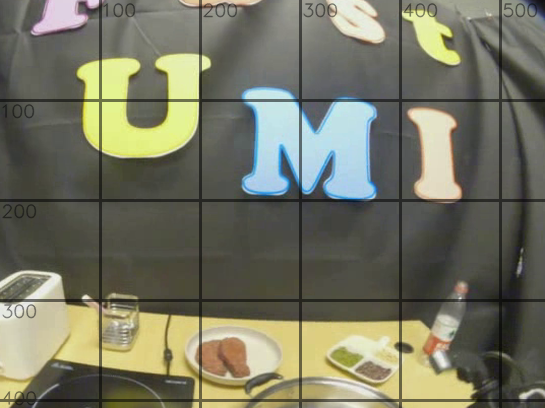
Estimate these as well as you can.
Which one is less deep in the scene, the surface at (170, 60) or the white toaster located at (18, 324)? the white toaster located at (18, 324)
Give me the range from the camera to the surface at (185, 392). 37.1 cm
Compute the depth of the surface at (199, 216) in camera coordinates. 61.7 cm
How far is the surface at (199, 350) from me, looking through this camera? 49.7 cm
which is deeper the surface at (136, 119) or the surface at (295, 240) the surface at (295, 240)
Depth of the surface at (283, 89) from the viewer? 62.9 cm
